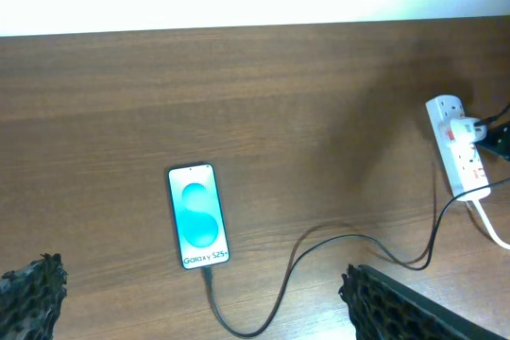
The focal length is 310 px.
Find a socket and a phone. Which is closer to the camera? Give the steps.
Socket: pixel (465, 169), depth ≈ 57.3 cm
Phone: pixel (192, 179), depth ≈ 49.7 cm
Compare the depths: 49.7 < 57.3
Answer: phone
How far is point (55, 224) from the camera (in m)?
0.456
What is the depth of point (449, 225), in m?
0.569
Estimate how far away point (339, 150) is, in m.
0.565
